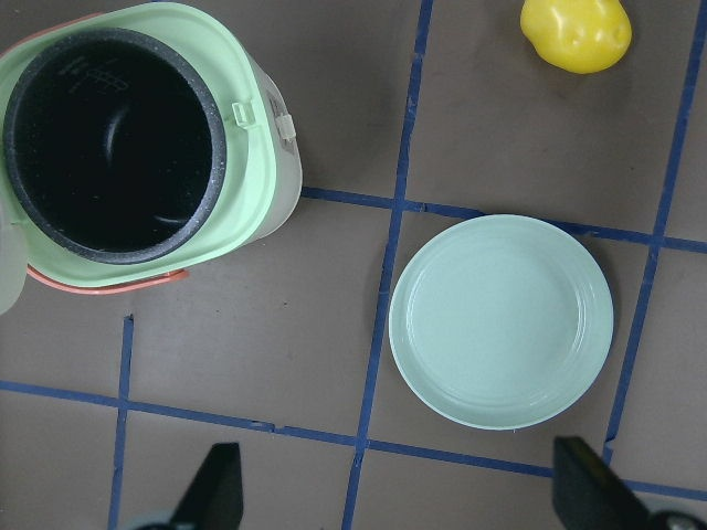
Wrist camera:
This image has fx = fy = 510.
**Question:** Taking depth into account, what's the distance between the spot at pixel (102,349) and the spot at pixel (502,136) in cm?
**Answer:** 44.4 centimeters

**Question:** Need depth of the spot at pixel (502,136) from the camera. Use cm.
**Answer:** 46.6 centimeters

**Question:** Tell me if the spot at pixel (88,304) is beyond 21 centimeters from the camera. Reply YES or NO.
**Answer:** YES

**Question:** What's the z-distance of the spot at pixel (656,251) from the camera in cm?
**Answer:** 47.2 centimeters

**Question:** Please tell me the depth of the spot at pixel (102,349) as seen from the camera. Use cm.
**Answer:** 52.2 centimeters

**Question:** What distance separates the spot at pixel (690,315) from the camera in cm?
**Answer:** 47.8 centimeters

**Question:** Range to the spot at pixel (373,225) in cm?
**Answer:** 48.6 centimeters

